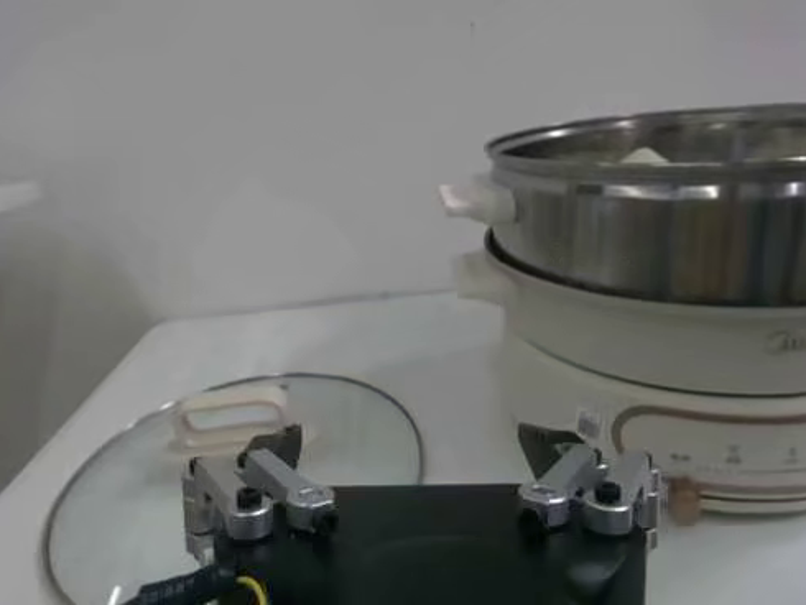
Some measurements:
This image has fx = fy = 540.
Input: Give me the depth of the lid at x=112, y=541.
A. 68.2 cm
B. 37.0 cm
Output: B. 37.0 cm
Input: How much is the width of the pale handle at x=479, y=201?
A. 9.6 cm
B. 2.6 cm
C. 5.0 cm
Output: C. 5.0 cm
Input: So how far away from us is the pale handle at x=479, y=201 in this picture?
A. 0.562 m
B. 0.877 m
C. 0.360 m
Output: C. 0.360 m
